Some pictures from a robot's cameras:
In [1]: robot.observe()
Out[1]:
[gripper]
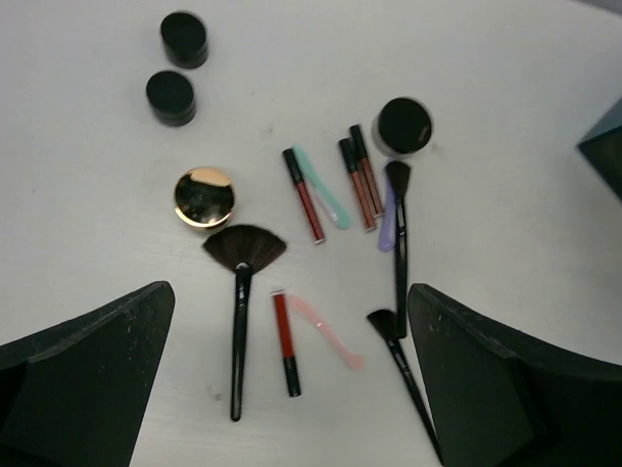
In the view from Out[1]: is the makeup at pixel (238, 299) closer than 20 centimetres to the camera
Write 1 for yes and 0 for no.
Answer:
0
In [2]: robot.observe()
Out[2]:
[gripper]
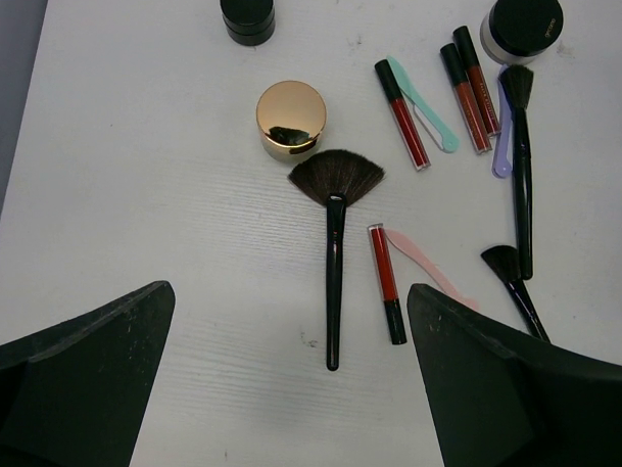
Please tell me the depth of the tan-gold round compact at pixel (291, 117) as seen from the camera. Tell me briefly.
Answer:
Roughly 31.1 centimetres from the viewpoint.
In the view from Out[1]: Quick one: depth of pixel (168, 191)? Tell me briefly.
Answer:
Approximately 39.4 centimetres.
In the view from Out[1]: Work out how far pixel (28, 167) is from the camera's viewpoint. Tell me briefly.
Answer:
Roughly 37.1 centimetres.
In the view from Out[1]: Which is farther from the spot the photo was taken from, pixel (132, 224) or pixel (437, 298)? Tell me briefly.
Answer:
Pixel (132, 224) sits farther back.
